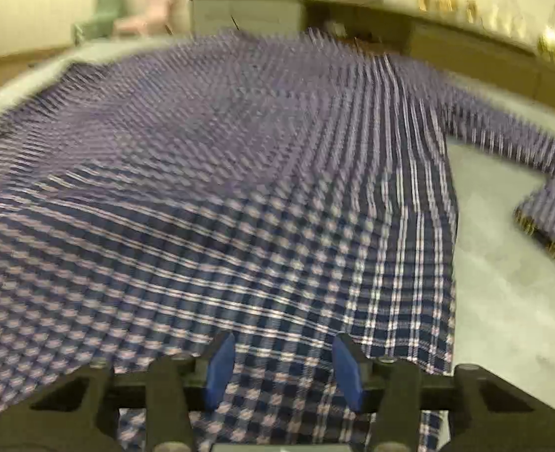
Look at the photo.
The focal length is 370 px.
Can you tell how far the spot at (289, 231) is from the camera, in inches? roughly 8.4in
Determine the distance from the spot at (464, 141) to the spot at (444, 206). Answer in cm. roughly 13.6cm
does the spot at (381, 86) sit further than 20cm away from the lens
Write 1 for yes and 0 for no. 1
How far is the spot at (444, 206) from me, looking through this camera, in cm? roughly 22.9cm
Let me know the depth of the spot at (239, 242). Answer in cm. roughly 20.8cm
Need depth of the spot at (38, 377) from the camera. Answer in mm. roughly 148mm
